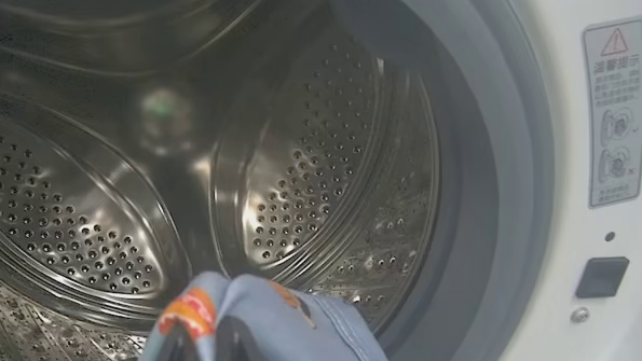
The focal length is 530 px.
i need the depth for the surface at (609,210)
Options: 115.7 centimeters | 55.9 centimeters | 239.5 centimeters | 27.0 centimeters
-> 27.0 centimeters
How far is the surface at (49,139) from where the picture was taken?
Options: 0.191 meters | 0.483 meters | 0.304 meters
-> 0.483 meters
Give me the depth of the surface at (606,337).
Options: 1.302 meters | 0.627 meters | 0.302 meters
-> 0.302 meters
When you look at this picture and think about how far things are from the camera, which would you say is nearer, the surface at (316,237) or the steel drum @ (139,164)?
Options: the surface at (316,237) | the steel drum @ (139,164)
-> the steel drum @ (139,164)
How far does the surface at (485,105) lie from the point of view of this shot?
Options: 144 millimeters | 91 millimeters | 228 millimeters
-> 228 millimeters
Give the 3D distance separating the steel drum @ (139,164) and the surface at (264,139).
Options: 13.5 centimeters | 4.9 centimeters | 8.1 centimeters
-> 13.5 centimeters
